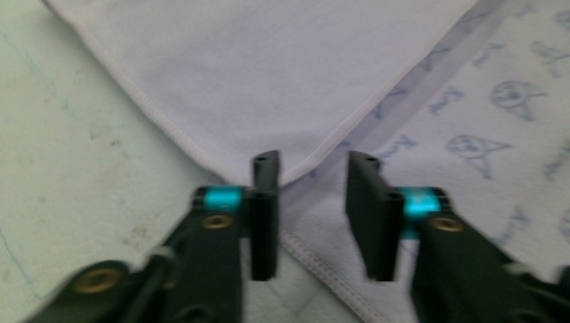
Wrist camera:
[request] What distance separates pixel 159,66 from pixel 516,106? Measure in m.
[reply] 0.214 metres
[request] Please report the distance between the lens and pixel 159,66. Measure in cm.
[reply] 17.8 centimetres
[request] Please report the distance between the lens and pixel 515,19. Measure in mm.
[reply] 211 millimetres
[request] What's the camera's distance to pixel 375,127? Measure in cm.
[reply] 16.1 centimetres
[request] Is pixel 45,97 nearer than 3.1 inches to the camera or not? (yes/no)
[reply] No
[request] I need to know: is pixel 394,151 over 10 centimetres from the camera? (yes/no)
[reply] Yes
